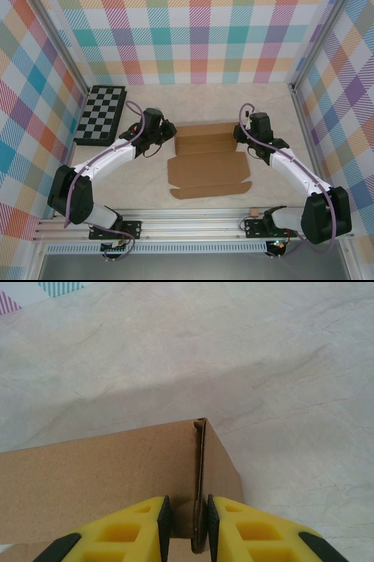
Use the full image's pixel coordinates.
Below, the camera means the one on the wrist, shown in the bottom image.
1. What is the distance between the camera and pixel 122,404?
32.6 cm
2. Work out how far the doubled side wall at 200,474 is from pixel 153,306.
36.3 cm
3. How far is it from pixel 199,438 over to pixel 163,346?
27.1 cm
